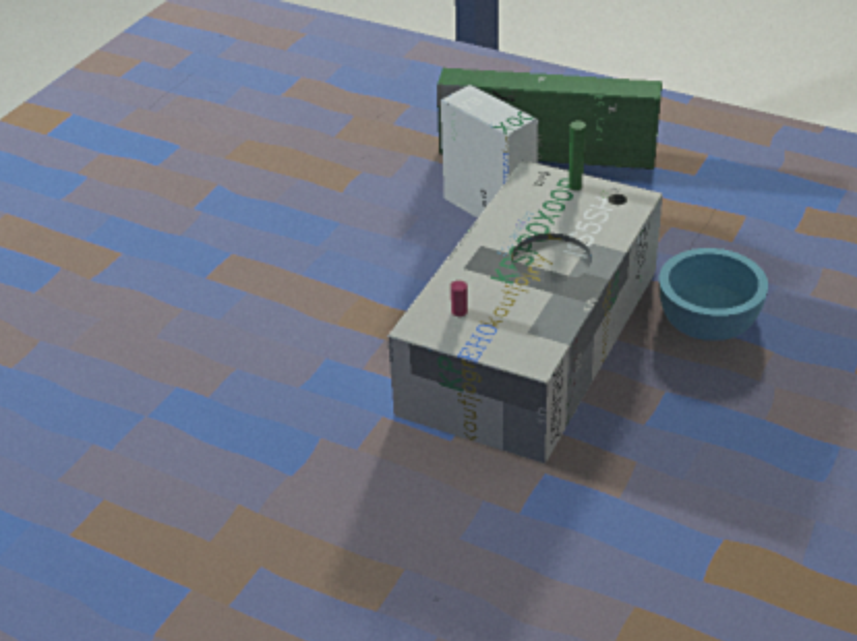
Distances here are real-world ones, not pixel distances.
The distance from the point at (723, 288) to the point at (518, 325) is 142mm.
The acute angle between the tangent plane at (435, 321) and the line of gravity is 90°.
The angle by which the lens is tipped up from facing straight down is 50°.
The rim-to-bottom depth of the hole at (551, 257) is 4mm.
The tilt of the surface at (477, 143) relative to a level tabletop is 90°.
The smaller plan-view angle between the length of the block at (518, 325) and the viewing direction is 28°.
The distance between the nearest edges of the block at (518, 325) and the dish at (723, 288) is 9mm.
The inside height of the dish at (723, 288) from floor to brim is 17mm.
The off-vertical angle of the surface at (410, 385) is 0°.
